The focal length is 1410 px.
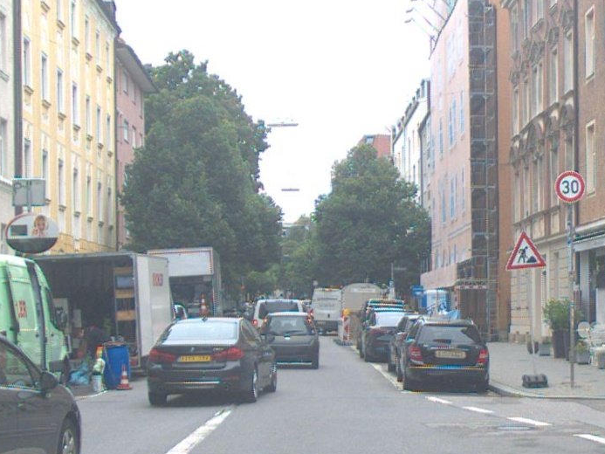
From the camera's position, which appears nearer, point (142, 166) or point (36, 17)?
point (36, 17)

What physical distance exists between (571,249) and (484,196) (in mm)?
23211

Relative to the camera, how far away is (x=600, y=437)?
17161mm

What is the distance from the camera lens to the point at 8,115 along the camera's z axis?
51598mm

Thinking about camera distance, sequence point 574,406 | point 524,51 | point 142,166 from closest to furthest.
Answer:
point 574,406 → point 524,51 → point 142,166

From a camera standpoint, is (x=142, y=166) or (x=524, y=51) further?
(x=142, y=166)

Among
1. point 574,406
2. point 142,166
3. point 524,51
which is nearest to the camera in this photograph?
point 574,406

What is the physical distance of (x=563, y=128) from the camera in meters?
47.6

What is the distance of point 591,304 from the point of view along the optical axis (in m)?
43.4

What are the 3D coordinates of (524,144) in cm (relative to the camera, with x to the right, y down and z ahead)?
(884, -315, 5607)

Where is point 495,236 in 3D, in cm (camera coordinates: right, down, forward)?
(900, 40, 6551)

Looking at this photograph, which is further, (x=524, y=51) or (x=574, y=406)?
(x=524, y=51)

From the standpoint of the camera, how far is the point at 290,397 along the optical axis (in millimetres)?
25833

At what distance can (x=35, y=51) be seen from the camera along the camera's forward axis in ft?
186

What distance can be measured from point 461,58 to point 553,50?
16.0 meters

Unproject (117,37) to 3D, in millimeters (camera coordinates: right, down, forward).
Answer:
(-10145, -9911, 80042)

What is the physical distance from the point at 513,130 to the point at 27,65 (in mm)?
19771

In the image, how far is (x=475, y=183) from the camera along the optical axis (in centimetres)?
7318

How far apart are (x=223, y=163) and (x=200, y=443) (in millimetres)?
57889

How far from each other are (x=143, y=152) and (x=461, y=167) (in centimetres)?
1834

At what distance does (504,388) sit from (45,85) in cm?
3590

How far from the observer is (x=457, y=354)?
28.1 metres

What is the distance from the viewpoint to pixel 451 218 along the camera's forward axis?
72002 mm
